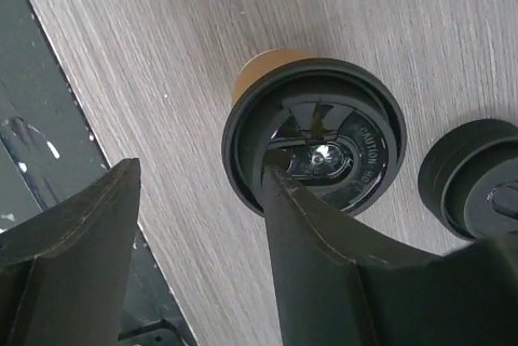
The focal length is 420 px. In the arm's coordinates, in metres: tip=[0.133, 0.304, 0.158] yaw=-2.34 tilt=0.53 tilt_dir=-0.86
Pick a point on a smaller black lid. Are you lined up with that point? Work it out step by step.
Smaller black lid: at (485, 174)
Spot straight below the gripper: (192, 75)
Error right in the image ≈ 0.194 m
Error up in the image ≈ -0.059 m
Image right, in the arm's axes = (cos(yaw), sin(yaw)) = (cos(-2.34), sin(-2.34)) = (-0.696, -0.718)
Image up, in the arm's axes = (-sin(yaw), cos(yaw)) = (0.718, -0.696)
Move = error right × image right + error up × image up = 0.194 × (-0.696, -0.718) + (-0.059) × (0.718, -0.696) = (-0.177, -0.098) m
Target = tip + move = (0.133, 0.304) + (-0.177, -0.098) = (-0.044, 0.206) m
Length of the move = √((-0.177)² + (-0.098)²) = 0.202 m
Lined up (within 0.02 m)? 0.202 ≥ 0.02, so no
